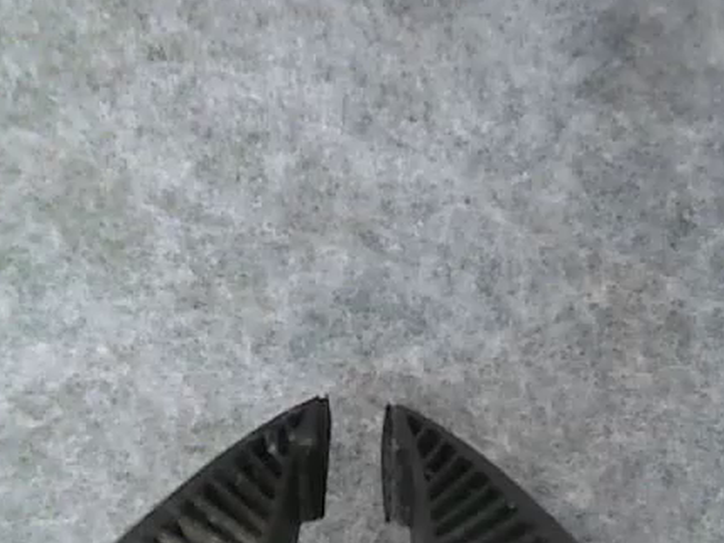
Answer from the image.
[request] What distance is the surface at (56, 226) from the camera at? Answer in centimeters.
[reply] That's 14.1 cm.
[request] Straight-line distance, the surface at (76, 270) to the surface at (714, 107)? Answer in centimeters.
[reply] That's roughly 12.4 cm.
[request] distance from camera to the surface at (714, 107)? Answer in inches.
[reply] It's roughly 5.8 in from the lens.
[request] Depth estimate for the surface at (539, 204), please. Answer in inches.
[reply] That's 5.6 in.
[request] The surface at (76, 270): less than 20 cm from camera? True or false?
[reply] True.
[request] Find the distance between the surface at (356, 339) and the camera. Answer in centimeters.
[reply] Depth: 13.9 cm.
